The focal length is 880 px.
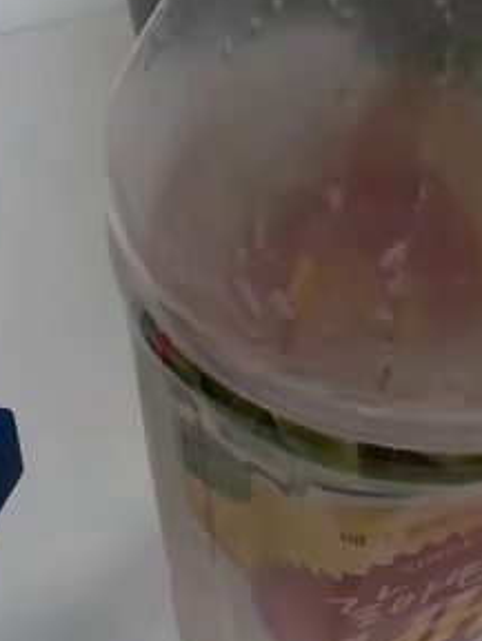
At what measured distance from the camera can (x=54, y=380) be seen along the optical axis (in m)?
0.256

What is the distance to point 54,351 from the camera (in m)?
0.261

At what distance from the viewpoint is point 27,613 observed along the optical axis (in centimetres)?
22.4

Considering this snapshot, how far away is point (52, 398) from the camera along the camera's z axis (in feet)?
0.830

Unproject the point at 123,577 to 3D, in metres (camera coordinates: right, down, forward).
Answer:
(-0.027, 0.061, 0.227)

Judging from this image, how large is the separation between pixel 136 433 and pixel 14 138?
0.386 ft

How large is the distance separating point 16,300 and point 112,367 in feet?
0.122

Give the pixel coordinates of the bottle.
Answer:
[423,242]

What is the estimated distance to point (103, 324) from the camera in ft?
0.870

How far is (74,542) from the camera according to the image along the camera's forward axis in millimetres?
232

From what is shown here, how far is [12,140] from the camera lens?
0.302 m

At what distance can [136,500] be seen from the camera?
237 mm

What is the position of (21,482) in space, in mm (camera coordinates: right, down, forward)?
(-55, 40, 241)
